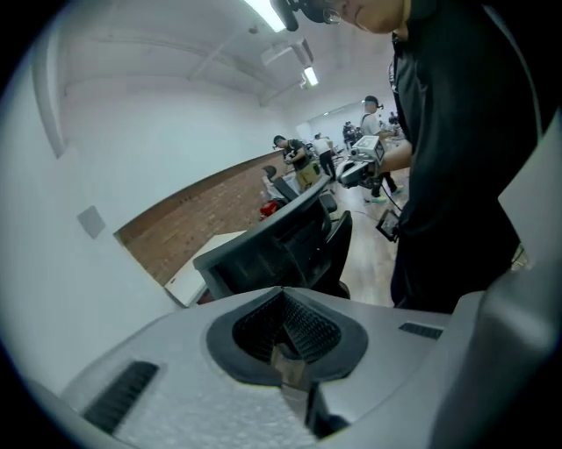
Between the spot at pixel (167, 201) and the desk at (186, 282), the more distant from the lens is the spot at pixel (167, 201).
When the spot at pixel (369, 289) and the spot at pixel (198, 209) are compared by camera distance, the farther is the spot at pixel (198, 209).
The camera is separated from the spot at pixel (183, 288) by 0.79 metres.
